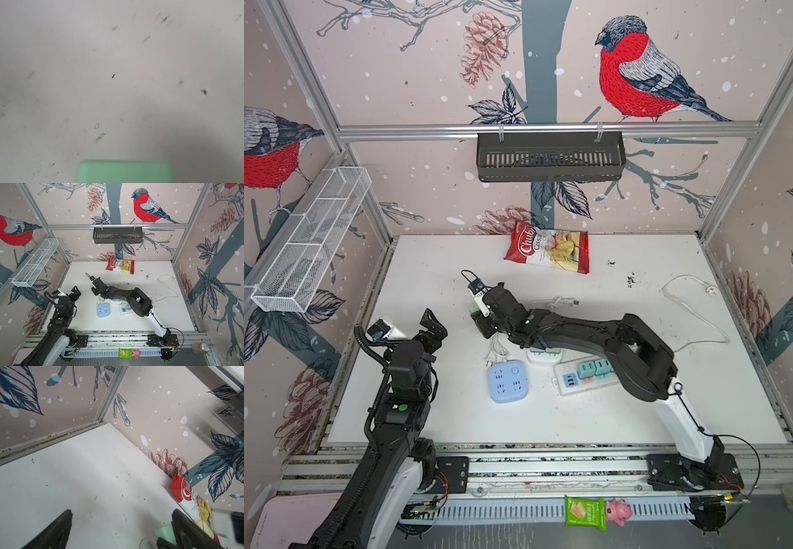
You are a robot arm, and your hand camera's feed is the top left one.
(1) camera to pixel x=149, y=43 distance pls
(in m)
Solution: 0.243 m
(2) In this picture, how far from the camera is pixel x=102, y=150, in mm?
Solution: 189 mm
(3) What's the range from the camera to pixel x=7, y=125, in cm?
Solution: 20.2 cm
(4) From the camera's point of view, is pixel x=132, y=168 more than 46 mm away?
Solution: Yes
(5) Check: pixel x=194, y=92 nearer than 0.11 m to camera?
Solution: No
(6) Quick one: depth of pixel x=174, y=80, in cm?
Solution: 21.9 cm
